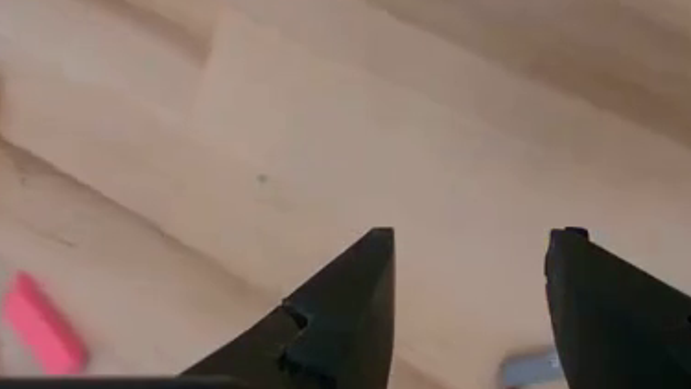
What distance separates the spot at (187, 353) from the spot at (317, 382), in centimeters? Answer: Around 21.5 cm, point to point.
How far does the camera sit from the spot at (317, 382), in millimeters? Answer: It's about 59 mm away.
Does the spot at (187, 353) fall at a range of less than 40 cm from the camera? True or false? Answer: True
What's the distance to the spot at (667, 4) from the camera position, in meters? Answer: Estimated at 0.149 m.
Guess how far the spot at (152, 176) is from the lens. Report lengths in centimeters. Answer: Its depth is about 24.4 cm.
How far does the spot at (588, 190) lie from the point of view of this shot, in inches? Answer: Roughly 6.7 in.
